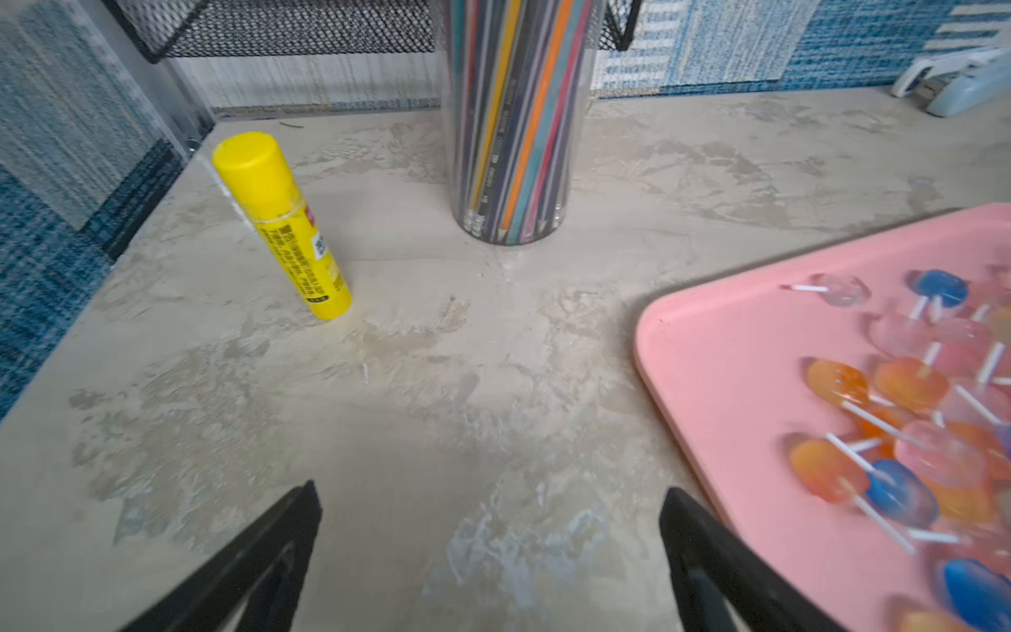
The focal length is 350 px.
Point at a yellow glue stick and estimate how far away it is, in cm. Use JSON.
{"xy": [285, 224], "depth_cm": 15.7}
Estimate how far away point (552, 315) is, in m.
0.206
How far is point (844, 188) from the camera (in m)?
0.264
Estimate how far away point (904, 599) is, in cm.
12.6
